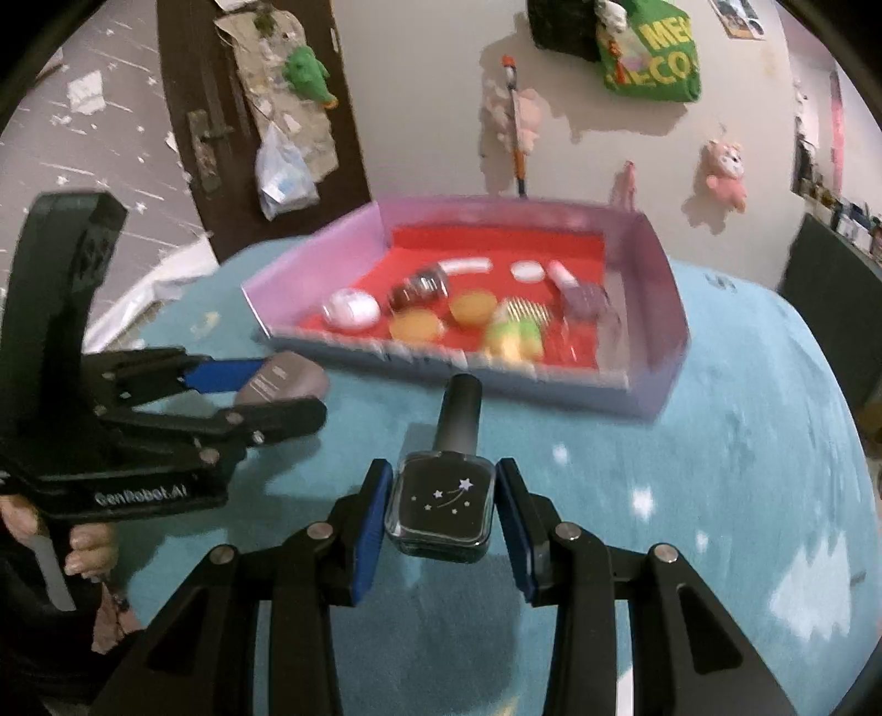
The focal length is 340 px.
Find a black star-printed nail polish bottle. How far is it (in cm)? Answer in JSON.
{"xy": [439, 515], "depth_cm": 9.9}
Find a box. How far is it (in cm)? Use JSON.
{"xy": [632, 379], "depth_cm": 15.1}
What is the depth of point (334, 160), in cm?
104.3
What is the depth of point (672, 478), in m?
0.15
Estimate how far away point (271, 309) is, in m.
0.27
